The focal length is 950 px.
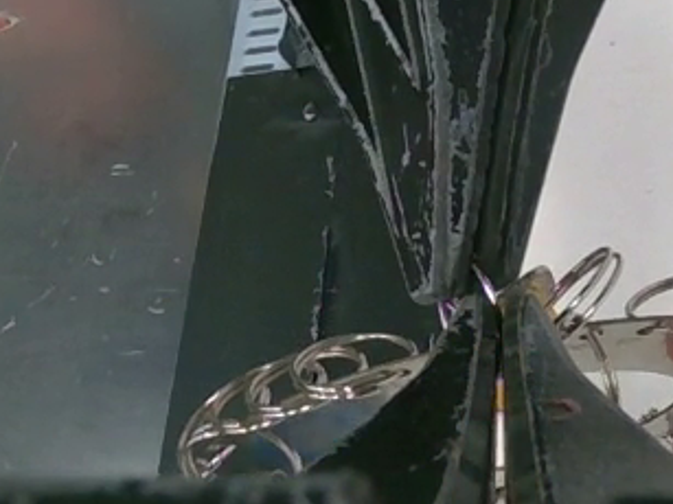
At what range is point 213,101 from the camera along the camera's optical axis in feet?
1.61

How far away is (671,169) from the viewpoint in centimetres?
38.4

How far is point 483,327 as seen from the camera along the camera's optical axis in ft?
0.41

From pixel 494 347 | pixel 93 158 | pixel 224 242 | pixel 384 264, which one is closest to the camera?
pixel 494 347

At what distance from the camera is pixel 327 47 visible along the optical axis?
0.16m

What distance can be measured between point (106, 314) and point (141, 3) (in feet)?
0.59

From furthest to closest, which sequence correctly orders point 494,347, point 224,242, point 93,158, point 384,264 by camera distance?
1. point 93,158
2. point 224,242
3. point 384,264
4. point 494,347

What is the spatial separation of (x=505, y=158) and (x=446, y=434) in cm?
5.7

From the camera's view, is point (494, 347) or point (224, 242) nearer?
point (494, 347)

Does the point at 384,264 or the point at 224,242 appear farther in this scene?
the point at 224,242

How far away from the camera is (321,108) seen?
1.522 feet

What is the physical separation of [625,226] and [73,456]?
261 millimetres

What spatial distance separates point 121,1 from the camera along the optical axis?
54.3 cm

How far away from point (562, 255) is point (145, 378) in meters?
0.19

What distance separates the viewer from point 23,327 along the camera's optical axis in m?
0.48

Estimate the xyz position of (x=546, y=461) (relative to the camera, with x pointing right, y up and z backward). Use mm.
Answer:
(19, -18, -82)

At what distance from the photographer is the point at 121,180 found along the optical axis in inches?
19.46

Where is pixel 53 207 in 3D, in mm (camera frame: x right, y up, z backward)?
(-137, 23, -504)

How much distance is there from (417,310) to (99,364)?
151 millimetres

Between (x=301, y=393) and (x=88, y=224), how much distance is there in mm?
154

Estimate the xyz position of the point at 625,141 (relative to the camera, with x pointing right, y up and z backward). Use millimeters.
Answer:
(126, 48, -397)

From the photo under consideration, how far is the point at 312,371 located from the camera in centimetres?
41.4
